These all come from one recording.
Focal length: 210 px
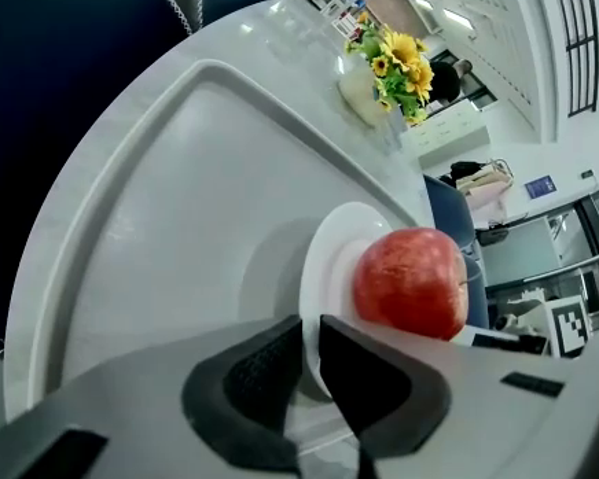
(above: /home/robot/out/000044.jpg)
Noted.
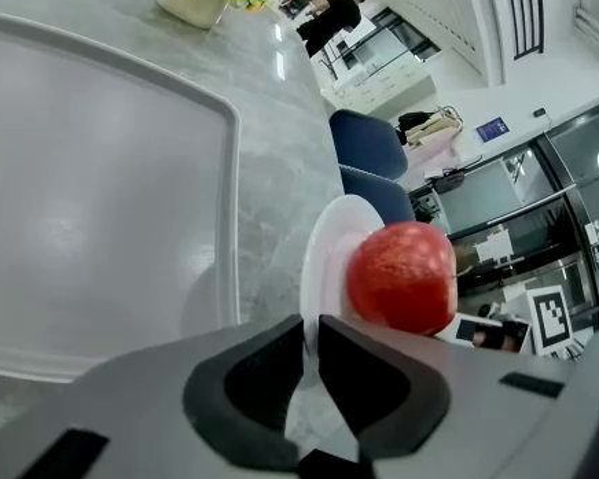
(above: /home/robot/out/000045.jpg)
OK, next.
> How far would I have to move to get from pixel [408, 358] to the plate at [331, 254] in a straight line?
around 7.7 cm
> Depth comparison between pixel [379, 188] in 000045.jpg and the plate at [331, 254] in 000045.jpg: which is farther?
pixel [379, 188] in 000045.jpg
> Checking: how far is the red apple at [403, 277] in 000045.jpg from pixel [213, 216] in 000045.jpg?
around 15.9 cm
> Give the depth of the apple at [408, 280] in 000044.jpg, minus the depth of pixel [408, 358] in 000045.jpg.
5.1 cm
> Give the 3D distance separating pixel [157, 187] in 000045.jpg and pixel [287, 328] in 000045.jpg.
around 14.9 cm
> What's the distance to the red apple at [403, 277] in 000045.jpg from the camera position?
around 12.0 cm
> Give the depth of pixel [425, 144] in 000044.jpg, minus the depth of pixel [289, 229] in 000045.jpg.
274.6 cm
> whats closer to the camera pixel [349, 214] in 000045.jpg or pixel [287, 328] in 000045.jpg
pixel [287, 328] in 000045.jpg
